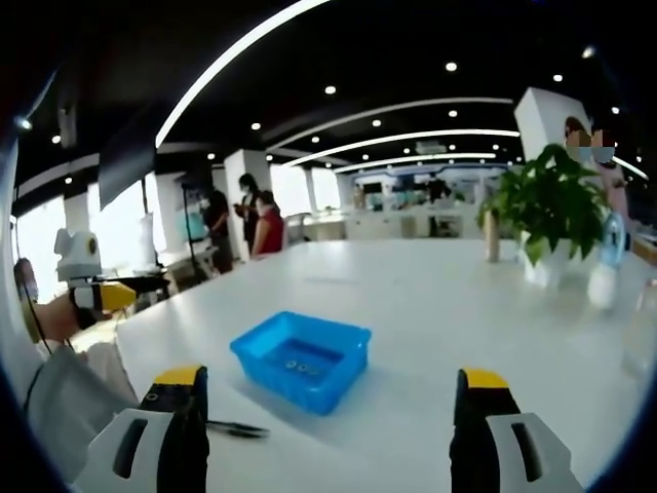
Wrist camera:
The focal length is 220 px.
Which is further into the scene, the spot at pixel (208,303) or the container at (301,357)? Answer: spot at pixel (208,303)
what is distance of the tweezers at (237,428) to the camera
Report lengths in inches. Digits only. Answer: 7.1
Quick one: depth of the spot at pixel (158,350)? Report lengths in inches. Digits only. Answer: 13.2
